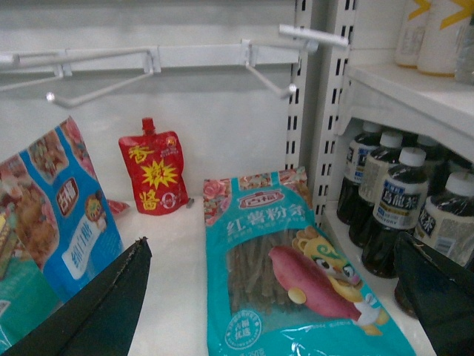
What's the forward offset of the teal noodle pack at pixel (286, 294) from the fingertips along the tool axis? Answer: 6.1 in
right shift needed to reach the teal noodle pack at pixel (286, 294)? Answer: Yes
I want to point straight at the teal noodle pack at pixel (286, 294). In my camera view, up or down? Answer: Down
